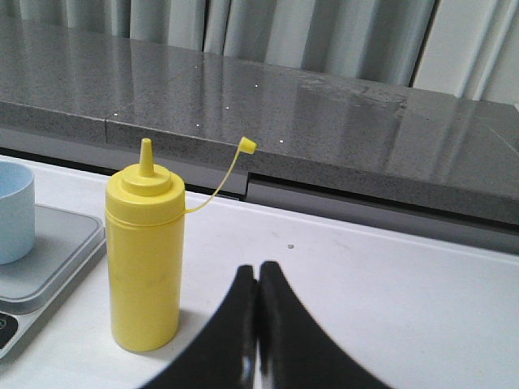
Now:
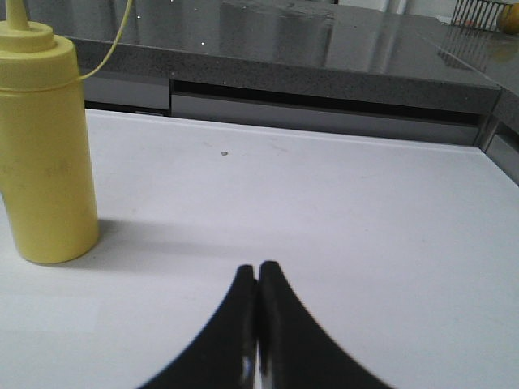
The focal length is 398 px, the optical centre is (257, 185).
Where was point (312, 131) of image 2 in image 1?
[376, 228]
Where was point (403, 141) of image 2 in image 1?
[468, 247]
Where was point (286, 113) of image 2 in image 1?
[352, 209]
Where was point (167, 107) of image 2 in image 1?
[243, 192]
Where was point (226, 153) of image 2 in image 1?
[292, 246]
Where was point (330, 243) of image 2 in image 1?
[385, 362]
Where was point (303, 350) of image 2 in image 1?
on the gripper
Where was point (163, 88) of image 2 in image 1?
[242, 177]
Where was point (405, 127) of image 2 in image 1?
[471, 234]
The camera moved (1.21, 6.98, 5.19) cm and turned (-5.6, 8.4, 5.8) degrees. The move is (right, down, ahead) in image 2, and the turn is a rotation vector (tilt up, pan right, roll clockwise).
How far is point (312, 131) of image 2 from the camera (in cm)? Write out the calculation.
In image 1: (376, 228)
Lens distortion: small
Corrected for the turn = (376, 228) rotated by (5.6, -8.4, -5.8) degrees = (316, 179)
Disparity in y = 179 − 131 = 48 px
Pixels from centre = 179 − 185 = -6 px
Depth = (focal length × move down − pixels from centre × move ahead) ÷ disparity = (398 × 6.98 − (-6) × 5.19) ÷ 48 = (2778.04 − (-31.14)) ÷ 48 = 2809.18 ÷ 48 = 58.5 cm
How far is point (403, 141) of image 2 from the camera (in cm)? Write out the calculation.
In image 1: (468, 247)
Lens distortion: small
Corrected for the turn = (468, 247) rotated by (5.6, -8.4, -5.8) degrees = (400, 188)
Disparity in y = 188 − 141 = 47 px
Pixels from centre = 188 − 185 = 3 px
Depth = (focal length × move down − pixels from centre × move ahead) ÷ disparity = (398 × 6.98 − 3 × 5.19) ÷ 47 = (2778.04 − 15.57) ÷ 47 = 2762.47 ÷ 47 = 58.8 cm
